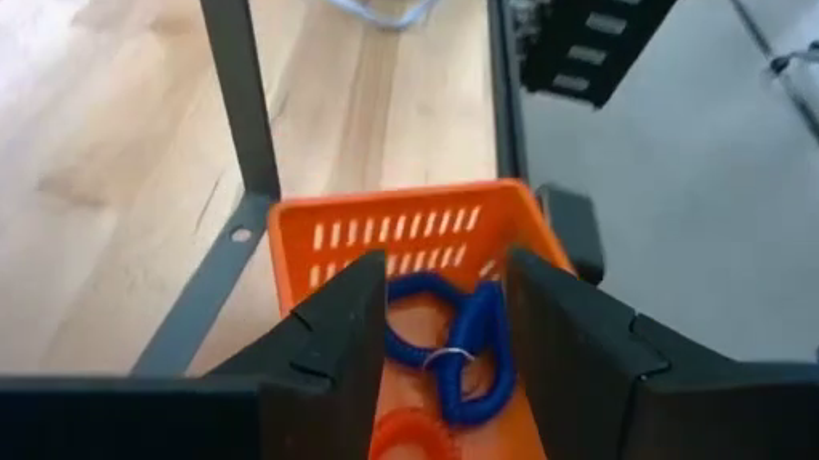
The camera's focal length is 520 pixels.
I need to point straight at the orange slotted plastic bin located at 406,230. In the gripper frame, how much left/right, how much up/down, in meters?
0.009 meters to the left and 0.042 meters down
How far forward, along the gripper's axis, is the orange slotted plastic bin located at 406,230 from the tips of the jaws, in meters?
0.105 meters
